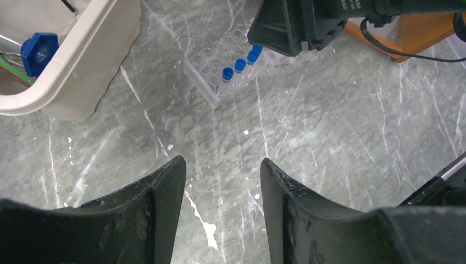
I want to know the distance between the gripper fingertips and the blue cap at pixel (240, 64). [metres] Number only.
0.167
